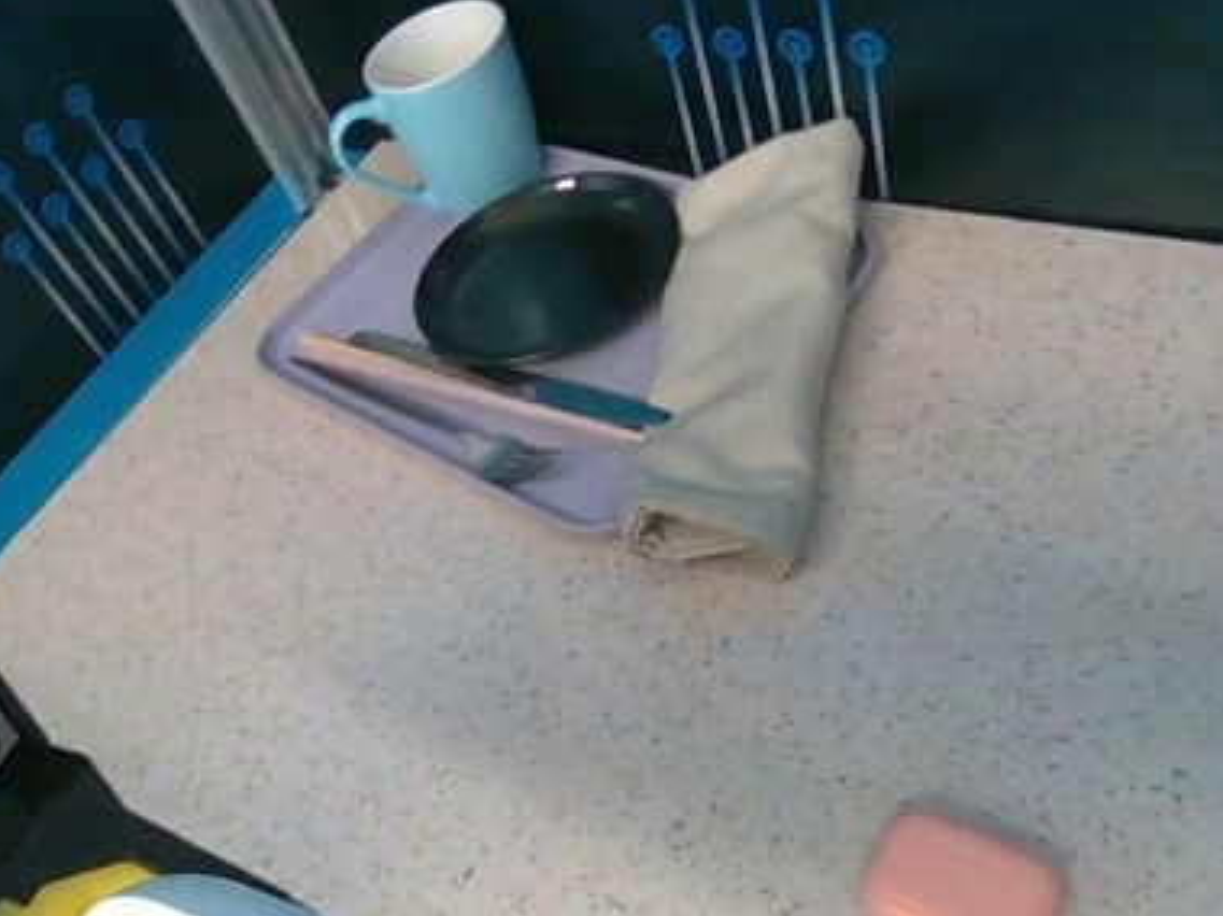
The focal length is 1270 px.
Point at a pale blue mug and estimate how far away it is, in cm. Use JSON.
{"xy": [443, 75], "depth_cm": 72.0}
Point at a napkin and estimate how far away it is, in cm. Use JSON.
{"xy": [724, 485], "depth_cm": 53.5}
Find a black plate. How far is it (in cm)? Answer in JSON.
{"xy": [566, 259], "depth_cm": 69.5}
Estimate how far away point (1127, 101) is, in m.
0.532
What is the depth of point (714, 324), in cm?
60.2
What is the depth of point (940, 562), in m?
0.509
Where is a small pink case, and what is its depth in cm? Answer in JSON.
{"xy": [953, 888], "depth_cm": 41.0}
